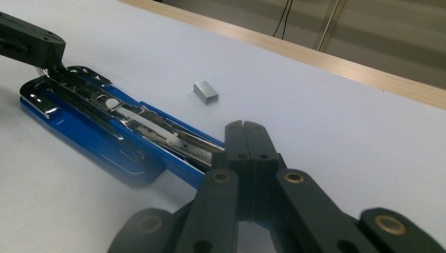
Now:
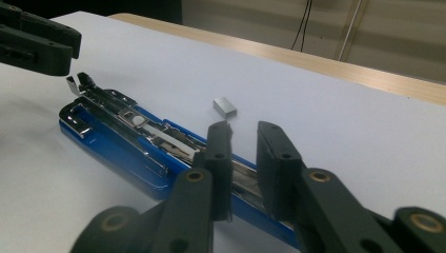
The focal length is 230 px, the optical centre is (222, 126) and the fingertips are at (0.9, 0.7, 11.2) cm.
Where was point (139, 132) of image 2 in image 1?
[112, 115]
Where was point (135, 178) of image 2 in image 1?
[107, 164]
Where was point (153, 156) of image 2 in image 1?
[128, 141]
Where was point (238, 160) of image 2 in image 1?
[212, 141]
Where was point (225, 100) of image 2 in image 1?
[206, 85]
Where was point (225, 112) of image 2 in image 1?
[206, 96]
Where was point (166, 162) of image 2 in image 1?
[143, 148]
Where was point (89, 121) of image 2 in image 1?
[56, 100]
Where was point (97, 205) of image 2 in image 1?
[64, 192]
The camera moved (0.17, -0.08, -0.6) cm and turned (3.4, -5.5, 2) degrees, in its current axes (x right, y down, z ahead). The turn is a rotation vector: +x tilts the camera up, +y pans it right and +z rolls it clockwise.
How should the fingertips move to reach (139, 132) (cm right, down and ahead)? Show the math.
Match in image 1: (112, 115)
Lens distortion: small
Corrected for the turn = (112, 115) rotated by (-3.4, 5.5, -2) degrees = (138, 132)
Shift in x = 138 - 139 = -1 px, too small to triangulate
Depth ≈ 15.2 cm
Right of the camera = (x - centre x) * depth / focal length = (139 - 222) * 15.2 / 230 = -5.5 cm
Down from the camera = (y - centre y) * depth / focal length = (132 - 126) * 15.2 / 230 = 0.4 cm
Offset = (right, down, depth) - fingertips = (-5.5, 0.4, 15.2) - (0.9, 0.7, 11.2) = (-6.4, -0.3, 4.0) cm
If I closed now, would that point be between the fingertips? no
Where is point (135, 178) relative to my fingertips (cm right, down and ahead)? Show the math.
Match in image 1: (107, 164)
Lens distortion: small
Corrected for the turn = (107, 164) rotated by (-3.4, 5.5, -2) degrees = (134, 180)
Shift in y = 180 - 178 = 2 px, too small to triangulate
Depth ≈ 15.1 cm
Right of the camera = (x - centre x) * depth / focal length = (135 - 222) * 15.1 / 230 = -5.7 cm
Down from the camera = (y - centre y) * depth / focal length = (178 - 126) * 15.1 / 230 = 3.4 cm
Offset = (right, down, depth) - fingertips = (-5.7, 3.4, 15.1) - (0.9, 0.7, 11.2) = (-6.6, 2.7, 3.9) cm
If I closed now, would that point be between the fingertips? no
